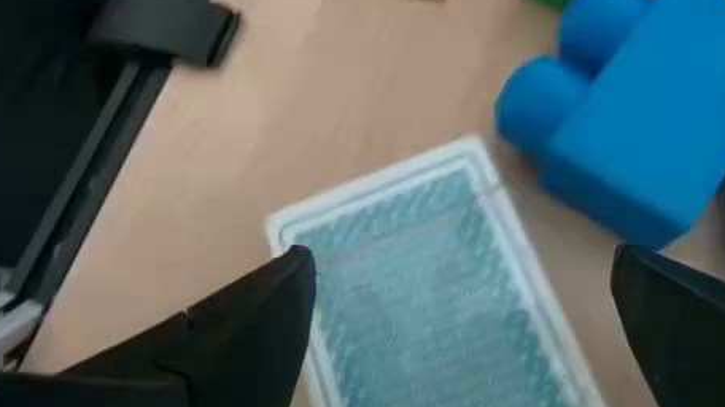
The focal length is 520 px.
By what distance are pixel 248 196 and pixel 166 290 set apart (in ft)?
0.13

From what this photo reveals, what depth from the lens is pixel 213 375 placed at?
2.63 inches

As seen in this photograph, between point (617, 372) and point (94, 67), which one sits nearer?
point (617, 372)

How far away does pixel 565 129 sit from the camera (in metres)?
0.12

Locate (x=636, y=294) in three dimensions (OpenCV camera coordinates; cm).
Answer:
(5.0, 1.7, 9.1)

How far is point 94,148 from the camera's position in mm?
199

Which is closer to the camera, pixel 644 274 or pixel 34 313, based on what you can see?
pixel 644 274

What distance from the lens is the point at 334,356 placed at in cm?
15.0

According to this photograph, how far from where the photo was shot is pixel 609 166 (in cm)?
12.0

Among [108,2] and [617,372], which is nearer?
[617,372]

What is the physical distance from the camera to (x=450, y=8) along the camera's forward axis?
0.593 feet

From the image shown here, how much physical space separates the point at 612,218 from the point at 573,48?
0.158 ft

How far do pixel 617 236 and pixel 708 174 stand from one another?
35 millimetres

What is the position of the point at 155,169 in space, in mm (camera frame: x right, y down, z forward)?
(-73, -12, 191)

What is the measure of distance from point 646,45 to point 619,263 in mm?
63

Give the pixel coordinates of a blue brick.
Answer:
[657,104]

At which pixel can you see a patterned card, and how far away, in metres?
[434, 293], 0.149 metres

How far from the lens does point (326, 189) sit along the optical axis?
0.17 meters

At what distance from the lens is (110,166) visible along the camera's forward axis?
0.19m
